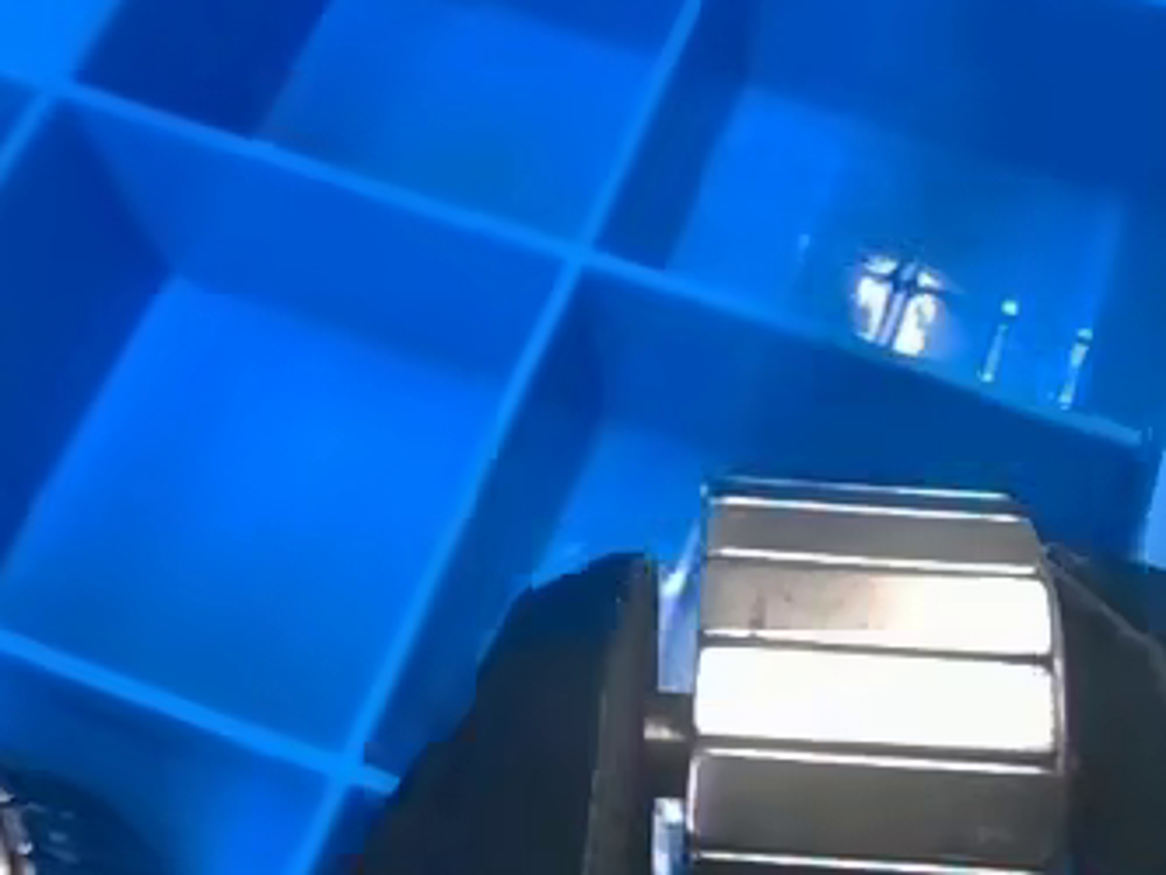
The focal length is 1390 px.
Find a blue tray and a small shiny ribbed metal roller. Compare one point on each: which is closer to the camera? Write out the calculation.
Blue tray: pixel (516, 78), depth ≈ 18.6 cm
Small shiny ribbed metal roller: pixel (877, 733), depth ≈ 8.6 cm
Depths: 8.6 < 18.6
Closer: small shiny ribbed metal roller
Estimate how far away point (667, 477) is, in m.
0.158
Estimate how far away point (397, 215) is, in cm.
14.1
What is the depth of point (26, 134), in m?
0.143
